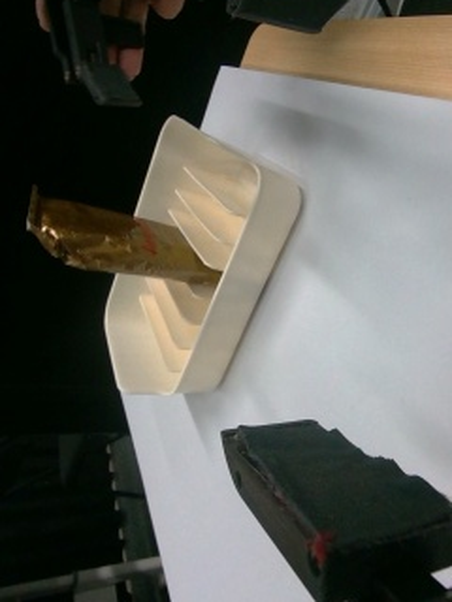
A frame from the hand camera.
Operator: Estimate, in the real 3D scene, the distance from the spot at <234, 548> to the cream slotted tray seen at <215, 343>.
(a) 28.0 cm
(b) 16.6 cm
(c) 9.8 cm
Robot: b
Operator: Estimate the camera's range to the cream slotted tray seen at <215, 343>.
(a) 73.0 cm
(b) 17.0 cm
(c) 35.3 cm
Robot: c
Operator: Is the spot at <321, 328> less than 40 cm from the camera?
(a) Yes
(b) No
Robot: a
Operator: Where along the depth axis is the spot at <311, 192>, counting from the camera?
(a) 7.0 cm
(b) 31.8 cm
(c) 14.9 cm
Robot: b
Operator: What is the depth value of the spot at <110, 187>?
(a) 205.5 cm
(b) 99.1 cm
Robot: b
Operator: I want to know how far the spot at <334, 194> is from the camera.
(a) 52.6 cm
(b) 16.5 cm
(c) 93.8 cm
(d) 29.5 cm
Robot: d
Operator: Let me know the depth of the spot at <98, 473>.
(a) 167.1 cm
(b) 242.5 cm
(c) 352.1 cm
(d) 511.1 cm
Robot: b
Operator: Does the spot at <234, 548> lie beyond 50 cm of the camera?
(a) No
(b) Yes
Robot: a
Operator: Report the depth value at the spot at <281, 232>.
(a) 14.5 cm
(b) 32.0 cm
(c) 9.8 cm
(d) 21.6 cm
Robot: b
